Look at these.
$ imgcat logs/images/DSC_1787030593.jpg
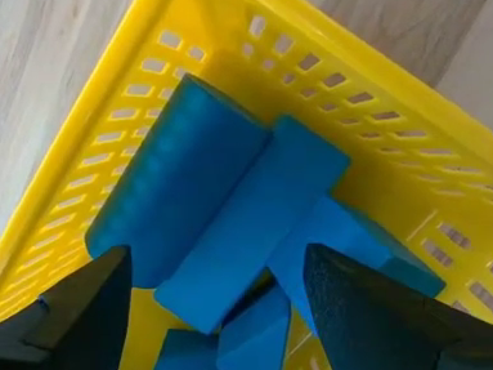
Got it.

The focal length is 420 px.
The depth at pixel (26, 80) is fourteen centimetres.
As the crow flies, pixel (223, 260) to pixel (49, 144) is eight centimetres.
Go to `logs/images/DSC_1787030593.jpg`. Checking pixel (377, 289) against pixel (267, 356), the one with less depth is pixel (377, 289).
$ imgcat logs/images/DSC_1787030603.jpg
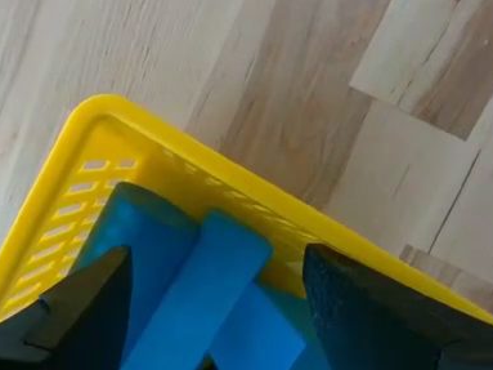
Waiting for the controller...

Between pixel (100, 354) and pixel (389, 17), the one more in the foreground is pixel (100, 354).
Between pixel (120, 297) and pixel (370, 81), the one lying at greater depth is pixel (370, 81).
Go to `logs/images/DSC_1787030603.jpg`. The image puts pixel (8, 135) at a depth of fourteen centimetres.
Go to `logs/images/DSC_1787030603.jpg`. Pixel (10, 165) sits fifteen centimetres from the camera.
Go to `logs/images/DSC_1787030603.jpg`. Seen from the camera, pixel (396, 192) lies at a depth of fifteen centimetres.
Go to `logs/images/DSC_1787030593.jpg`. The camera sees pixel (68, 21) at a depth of thirteen centimetres.
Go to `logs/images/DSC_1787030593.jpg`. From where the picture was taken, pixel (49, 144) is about fourteen centimetres away.
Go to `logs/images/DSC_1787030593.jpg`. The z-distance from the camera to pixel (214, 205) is twelve centimetres.
